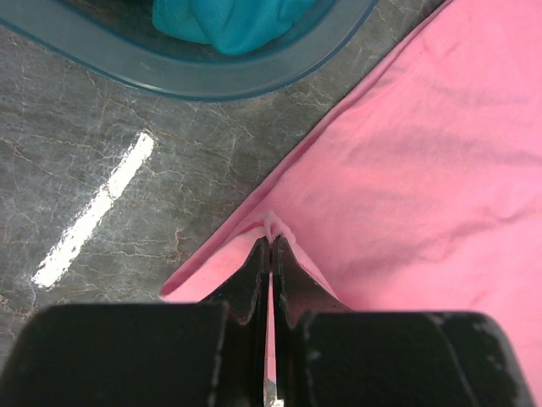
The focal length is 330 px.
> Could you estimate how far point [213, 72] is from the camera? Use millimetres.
About 120 mm.
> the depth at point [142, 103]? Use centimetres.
About 18.6 cm.
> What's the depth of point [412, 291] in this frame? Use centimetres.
About 24.9 cm.
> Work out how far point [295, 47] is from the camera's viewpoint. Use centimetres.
About 12.6 cm.
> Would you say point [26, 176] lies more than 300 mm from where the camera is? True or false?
False.
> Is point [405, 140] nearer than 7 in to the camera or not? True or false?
False.
